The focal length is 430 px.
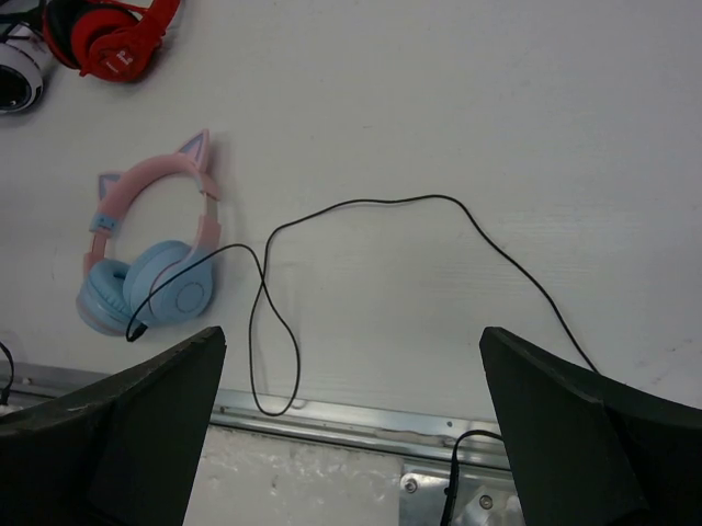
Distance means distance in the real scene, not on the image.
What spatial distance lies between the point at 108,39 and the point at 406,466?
21.67 inches

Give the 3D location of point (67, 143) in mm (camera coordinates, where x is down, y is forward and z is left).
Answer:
(-170, 589, 399)

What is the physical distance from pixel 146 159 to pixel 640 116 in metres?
0.50

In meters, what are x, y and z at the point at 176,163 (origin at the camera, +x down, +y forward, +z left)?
(-0.116, 0.488, 0.205)

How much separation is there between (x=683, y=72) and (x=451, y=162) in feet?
0.62

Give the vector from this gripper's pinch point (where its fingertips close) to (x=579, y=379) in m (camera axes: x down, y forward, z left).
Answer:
(0.002, -0.055, -0.051)

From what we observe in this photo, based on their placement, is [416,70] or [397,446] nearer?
[397,446]

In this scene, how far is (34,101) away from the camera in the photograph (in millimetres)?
618

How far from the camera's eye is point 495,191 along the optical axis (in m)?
0.37

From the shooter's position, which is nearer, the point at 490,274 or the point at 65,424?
the point at 65,424

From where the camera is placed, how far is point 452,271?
37.7cm

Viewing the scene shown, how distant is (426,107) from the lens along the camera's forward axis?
16.05 inches

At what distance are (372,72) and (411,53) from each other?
0.04 m

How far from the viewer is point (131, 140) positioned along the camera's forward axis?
1.787 feet

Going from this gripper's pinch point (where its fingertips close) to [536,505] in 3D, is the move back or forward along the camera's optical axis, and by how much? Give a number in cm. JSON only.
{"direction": "back", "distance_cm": 4.3}

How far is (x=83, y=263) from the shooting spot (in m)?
0.50

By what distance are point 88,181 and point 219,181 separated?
0.21 meters

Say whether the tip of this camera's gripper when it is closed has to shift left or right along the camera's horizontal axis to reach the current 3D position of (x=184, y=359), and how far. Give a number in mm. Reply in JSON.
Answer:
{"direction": "left", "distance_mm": 44}

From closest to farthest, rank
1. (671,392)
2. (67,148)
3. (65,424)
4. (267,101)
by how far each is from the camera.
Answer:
(65,424), (671,392), (267,101), (67,148)

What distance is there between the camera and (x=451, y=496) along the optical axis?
1.092ft

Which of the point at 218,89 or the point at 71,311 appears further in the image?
the point at 71,311

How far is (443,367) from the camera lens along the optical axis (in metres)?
0.37

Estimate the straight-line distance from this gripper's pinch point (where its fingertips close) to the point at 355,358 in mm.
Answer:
255

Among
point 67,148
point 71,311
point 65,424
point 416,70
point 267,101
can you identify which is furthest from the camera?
point 67,148

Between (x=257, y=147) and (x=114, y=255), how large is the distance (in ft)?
0.75

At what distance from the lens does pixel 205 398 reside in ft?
0.43

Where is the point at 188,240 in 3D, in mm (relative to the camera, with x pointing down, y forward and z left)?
(-29, 487, 191)
